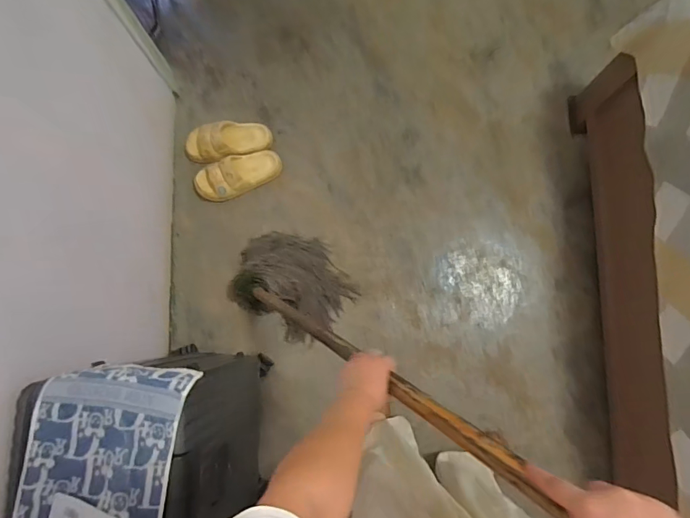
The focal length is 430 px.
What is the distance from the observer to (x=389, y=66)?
1.407 meters

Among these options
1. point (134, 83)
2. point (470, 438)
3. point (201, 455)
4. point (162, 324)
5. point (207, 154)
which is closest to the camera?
point (470, 438)

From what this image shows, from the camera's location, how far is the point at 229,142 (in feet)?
4.311

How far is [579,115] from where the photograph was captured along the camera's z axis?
4.375 ft

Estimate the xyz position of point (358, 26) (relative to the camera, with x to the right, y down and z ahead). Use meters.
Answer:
(0.044, -0.745, 1.427)

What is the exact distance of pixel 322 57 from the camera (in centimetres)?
142.5

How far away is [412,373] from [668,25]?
1.054m

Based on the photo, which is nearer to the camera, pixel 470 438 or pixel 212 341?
pixel 470 438

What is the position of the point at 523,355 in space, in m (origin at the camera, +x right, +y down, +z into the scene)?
(0.535, 0.293, 1.266)

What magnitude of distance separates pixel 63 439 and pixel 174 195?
2.717 ft

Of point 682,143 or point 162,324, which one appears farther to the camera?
point 162,324

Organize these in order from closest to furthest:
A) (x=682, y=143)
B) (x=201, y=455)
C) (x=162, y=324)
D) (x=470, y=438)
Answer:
1. (x=470, y=438)
2. (x=201, y=455)
3. (x=682, y=143)
4. (x=162, y=324)

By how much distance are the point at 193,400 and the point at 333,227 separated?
0.757 metres

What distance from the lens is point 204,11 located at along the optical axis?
1.473 metres

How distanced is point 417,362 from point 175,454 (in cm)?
80.1

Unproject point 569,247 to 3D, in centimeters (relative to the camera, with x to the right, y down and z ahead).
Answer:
(68.7, -3.3, 131.1)

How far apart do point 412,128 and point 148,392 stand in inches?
42.62

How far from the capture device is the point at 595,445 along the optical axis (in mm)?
1175

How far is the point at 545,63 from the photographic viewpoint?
1.395m

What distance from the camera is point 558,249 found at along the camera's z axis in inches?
51.80

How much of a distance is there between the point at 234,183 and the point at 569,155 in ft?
3.415

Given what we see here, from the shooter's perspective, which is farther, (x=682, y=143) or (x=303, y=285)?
(x=303, y=285)

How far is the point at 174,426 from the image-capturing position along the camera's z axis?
2.113 ft
